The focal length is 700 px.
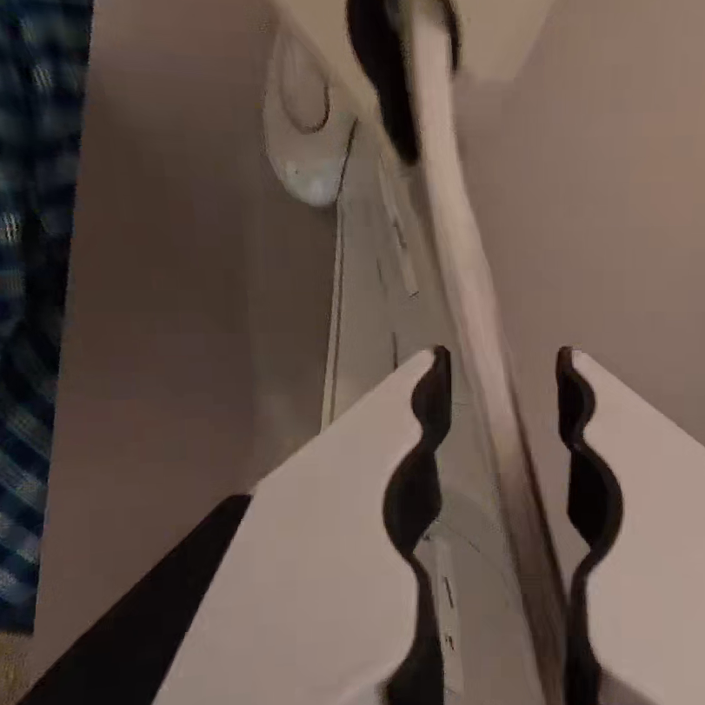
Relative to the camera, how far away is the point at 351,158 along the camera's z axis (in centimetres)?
30.9

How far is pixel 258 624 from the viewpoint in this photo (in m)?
0.076

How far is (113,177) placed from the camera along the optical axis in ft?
1.176

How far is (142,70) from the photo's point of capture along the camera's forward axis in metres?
0.362

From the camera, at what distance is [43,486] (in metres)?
0.373

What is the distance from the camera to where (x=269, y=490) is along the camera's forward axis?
97mm

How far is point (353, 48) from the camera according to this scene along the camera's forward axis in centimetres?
13.7

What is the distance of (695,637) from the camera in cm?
6.5
